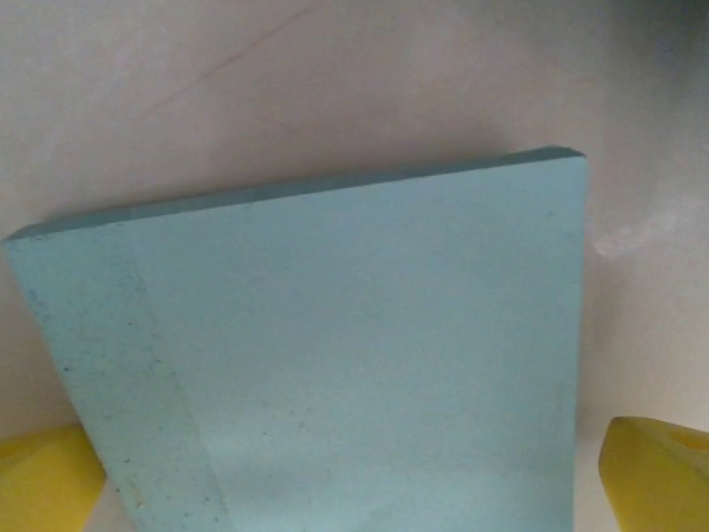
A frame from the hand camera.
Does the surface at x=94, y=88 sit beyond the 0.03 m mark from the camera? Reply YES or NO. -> YES
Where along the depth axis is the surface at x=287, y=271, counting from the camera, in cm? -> 7.1 cm
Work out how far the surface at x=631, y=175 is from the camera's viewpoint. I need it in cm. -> 8.1 cm
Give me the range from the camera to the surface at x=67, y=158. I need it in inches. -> 2.8 in
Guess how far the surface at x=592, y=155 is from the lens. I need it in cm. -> 7.9 cm
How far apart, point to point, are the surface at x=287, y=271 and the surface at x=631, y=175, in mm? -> 55 mm
